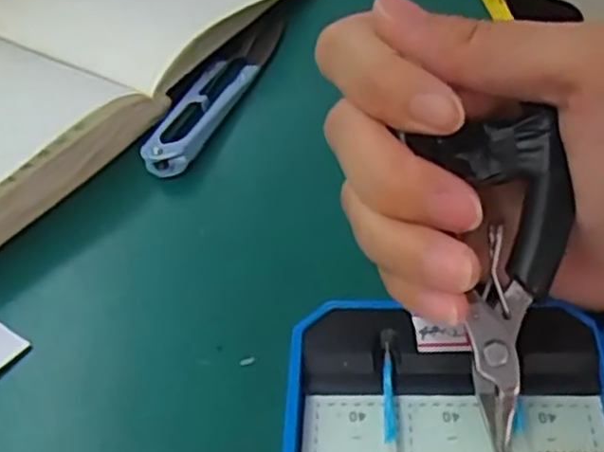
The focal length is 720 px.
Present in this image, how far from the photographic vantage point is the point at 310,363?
20.7 centimetres

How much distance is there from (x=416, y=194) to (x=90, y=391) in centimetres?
11.4

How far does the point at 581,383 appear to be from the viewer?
0.645ft

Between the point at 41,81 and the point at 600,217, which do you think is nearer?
the point at 600,217

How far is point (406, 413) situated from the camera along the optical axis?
197mm

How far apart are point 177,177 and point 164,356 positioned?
83 millimetres

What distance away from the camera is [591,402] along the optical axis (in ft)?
0.64

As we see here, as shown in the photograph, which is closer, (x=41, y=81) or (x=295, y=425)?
(x=295, y=425)

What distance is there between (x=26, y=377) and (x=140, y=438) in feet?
0.15

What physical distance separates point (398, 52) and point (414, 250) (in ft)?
0.17

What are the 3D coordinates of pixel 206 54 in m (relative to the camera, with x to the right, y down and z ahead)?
(-0.041, -0.074, 0.319)

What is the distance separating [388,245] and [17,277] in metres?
0.14

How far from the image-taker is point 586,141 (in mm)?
173

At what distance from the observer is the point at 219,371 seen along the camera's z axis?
0.712 feet

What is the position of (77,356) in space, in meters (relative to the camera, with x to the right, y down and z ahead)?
(-0.070, 0.041, 0.227)

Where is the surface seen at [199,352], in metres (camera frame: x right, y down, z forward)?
(-0.032, 0.040, 0.225)

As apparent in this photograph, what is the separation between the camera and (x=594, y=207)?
180 mm

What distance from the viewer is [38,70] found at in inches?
12.59

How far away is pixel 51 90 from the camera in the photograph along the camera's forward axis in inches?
12.09

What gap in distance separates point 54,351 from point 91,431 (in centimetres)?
3.5
